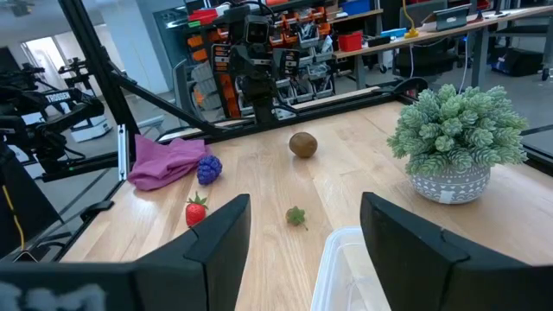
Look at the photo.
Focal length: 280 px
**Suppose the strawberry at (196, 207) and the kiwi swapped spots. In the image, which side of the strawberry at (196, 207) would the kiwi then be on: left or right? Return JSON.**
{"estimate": "left"}

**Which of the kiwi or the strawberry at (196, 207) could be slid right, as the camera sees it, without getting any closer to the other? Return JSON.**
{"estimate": "the kiwi"}

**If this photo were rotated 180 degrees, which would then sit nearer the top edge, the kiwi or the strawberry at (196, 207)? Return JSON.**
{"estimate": "the strawberry"}

